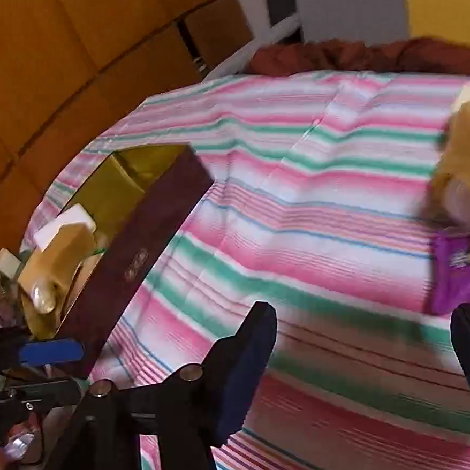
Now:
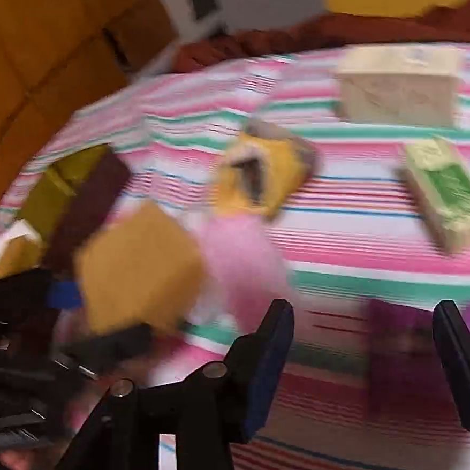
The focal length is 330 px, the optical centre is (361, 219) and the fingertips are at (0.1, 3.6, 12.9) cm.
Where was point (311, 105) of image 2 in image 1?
[413, 136]
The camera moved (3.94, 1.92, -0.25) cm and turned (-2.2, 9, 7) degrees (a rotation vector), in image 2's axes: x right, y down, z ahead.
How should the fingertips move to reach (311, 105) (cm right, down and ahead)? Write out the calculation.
Match in image 1: (413, 136)
Lens distortion: too large to triangulate
Depth by eye ≈ 30.7 cm
Right of the camera ≈ -5.0 cm
Down from the camera ≈ -11.2 cm
Offset = (right, down, depth) - fingertips = (-5.0, -11.2, 30.7) - (0.1, 3.6, 12.9) = (-5.1, -14.8, 17.8) cm
Would the fingertips close on that exact spot? no
